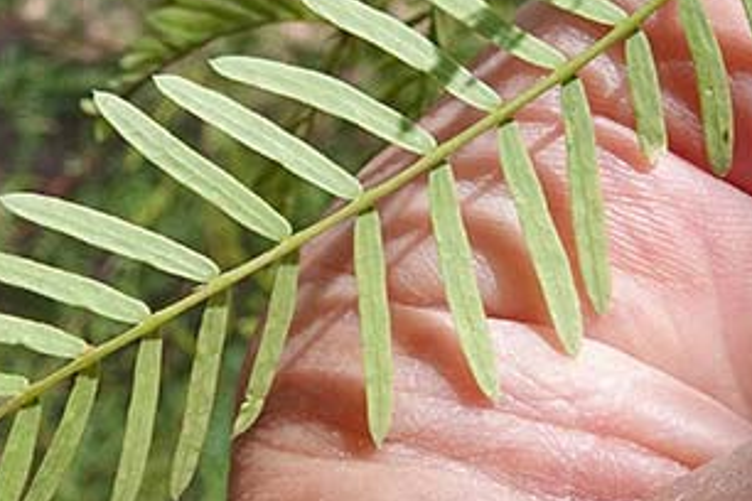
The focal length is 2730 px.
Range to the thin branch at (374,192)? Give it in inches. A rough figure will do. 9 inches
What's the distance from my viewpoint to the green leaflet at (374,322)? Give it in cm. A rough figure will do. 22 centimeters
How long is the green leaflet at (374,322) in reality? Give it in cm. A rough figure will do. 2 centimeters
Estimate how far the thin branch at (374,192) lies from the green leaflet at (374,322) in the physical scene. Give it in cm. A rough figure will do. 1 centimeter
